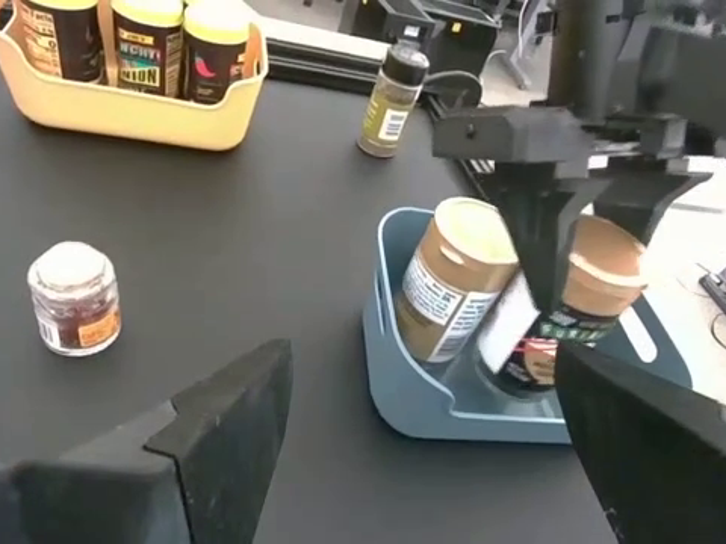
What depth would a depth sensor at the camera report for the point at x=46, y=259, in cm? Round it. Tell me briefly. It's about 25cm away.
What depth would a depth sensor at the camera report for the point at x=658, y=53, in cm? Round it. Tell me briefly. It's about 21cm away.
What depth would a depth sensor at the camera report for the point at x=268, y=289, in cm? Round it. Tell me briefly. It's about 36cm away.
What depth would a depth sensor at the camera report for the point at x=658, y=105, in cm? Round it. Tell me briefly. It's about 21cm away.
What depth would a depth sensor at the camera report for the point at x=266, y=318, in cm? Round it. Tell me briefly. It's about 34cm away.
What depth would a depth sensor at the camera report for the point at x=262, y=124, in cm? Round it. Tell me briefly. It's about 50cm away.
